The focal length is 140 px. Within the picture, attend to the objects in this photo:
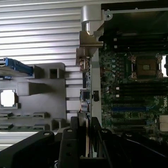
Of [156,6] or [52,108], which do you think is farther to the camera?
[52,108]

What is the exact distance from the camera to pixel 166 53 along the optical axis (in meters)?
0.401

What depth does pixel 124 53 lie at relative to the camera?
15.84 inches

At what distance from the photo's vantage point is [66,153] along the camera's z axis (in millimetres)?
79

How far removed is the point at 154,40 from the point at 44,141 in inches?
16.28

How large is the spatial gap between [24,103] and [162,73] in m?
0.406

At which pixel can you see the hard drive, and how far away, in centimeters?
(0, 66), 26.3 centimeters

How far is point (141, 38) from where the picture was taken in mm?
402

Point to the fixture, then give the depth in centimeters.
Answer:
[49,101], 41.0 centimeters

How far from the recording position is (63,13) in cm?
42.4

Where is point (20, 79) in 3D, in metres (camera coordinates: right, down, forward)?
(-0.196, -0.014, 0.410)

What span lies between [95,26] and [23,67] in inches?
7.47

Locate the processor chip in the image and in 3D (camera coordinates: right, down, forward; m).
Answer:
[8, 98], at (-0.224, 0.042, 0.393)

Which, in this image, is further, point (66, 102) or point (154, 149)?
point (66, 102)

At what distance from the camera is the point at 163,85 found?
39.8 centimetres

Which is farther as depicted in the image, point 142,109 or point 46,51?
point 46,51

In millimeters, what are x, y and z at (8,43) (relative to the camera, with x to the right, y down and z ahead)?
(-241, -131, 424)

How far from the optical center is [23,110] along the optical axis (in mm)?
407

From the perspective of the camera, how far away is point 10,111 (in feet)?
1.328

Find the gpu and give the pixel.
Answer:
(84,94)

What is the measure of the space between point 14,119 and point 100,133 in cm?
37.3
